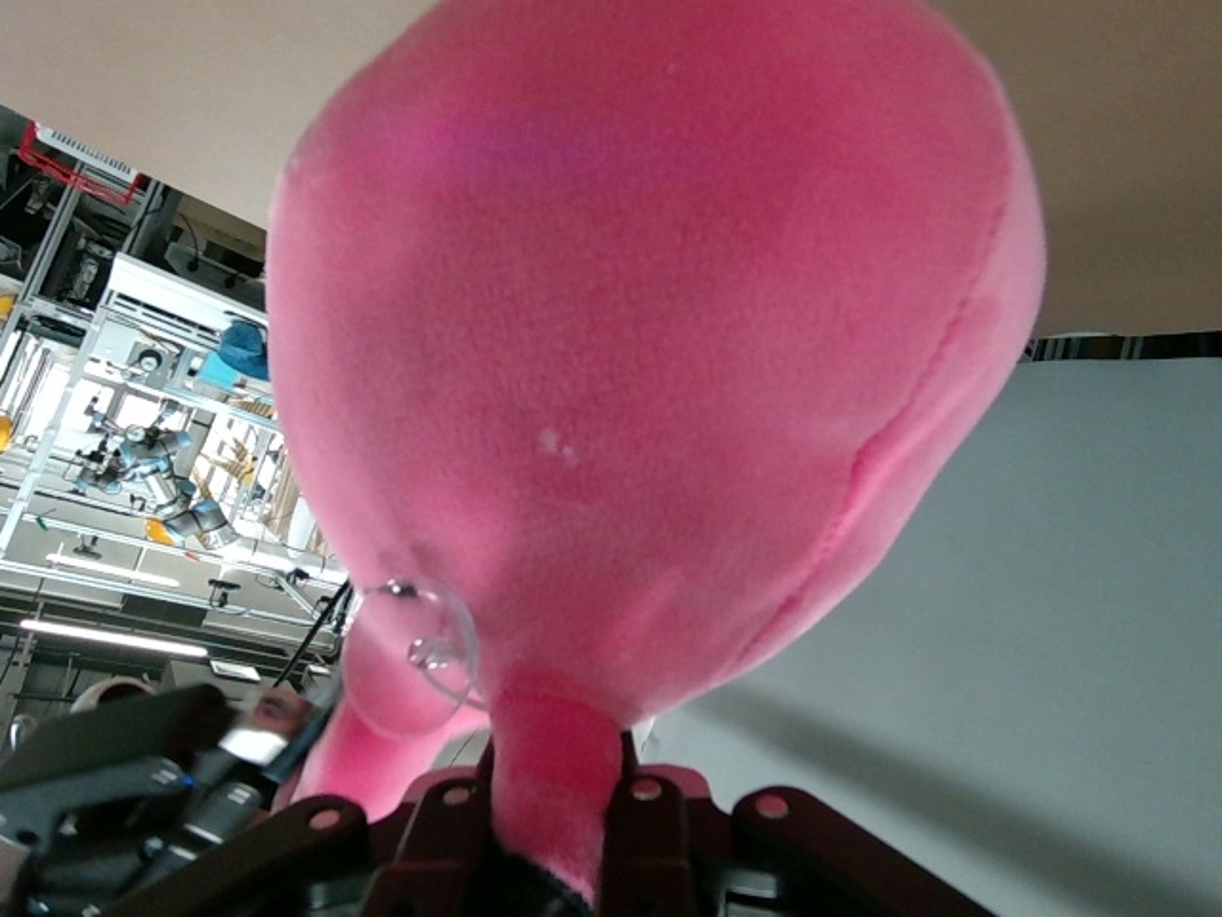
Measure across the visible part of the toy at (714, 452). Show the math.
True size ≈ 11.7 cm
Opposite edges: (289, 452), (953, 452)
Size in pixels = 953 - 289 = 664 px
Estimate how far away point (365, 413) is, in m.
0.12
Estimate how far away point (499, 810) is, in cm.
11.4
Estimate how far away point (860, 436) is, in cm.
11.9
